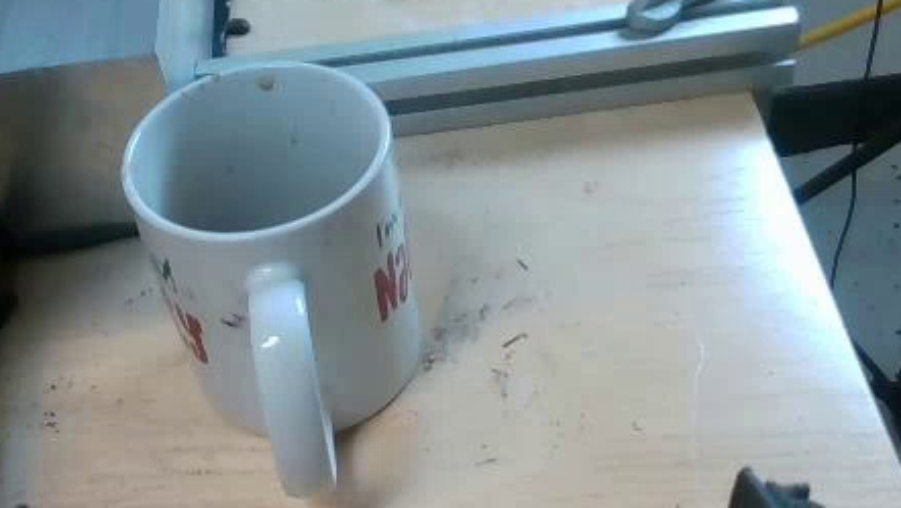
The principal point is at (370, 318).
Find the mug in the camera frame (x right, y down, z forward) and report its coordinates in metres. (-0.017, 0.000, 0.373)
